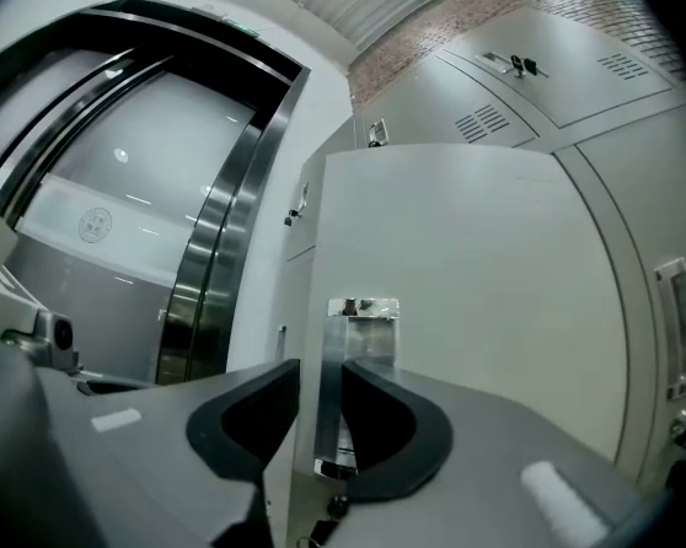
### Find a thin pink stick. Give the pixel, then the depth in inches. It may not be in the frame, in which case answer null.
null

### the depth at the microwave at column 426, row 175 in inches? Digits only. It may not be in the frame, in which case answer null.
null

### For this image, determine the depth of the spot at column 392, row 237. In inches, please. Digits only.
5.1

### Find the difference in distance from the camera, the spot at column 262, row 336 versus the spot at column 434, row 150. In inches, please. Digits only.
11.9

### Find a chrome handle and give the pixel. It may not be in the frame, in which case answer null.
column 362, row 342

